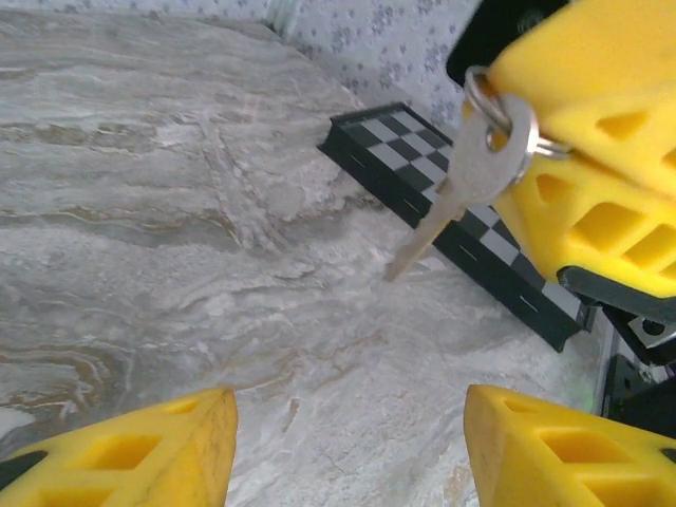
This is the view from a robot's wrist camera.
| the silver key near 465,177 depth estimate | 7 centimetres |
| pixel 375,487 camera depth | 25 centimetres |
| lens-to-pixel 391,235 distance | 44 centimetres |
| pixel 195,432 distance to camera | 7 centimetres |
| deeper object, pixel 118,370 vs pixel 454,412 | pixel 454,412 |
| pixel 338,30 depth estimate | 74 centimetres |
